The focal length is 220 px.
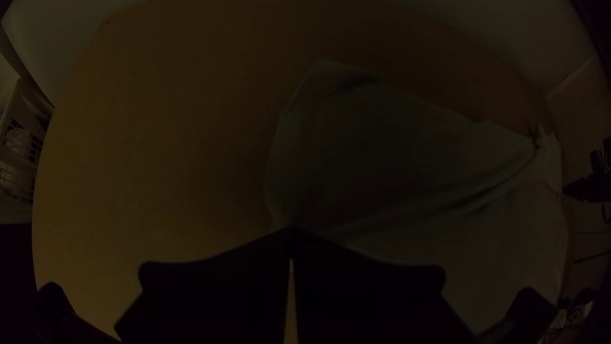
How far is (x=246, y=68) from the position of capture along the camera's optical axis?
0.166m

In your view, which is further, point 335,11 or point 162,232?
point 335,11

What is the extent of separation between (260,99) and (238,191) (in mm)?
71

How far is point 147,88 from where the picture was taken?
0.153 meters

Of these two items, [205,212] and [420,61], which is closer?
[205,212]

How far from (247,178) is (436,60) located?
0.265m

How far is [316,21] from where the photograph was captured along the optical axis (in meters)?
0.195

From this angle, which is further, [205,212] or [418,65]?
[418,65]

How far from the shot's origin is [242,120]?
0.495 ft

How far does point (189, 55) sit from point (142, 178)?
11.9 cm

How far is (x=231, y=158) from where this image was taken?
14.2 cm

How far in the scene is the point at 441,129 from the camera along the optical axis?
13.9cm

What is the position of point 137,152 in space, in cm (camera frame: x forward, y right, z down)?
(13.6, -11.7, -1.7)

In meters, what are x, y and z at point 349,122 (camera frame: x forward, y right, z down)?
(0.135, 0.037, -0.033)

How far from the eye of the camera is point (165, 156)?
5.43 inches

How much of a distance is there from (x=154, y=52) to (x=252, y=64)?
0.111 meters

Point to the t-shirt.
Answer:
(394,158)

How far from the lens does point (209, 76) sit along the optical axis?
0.525 feet
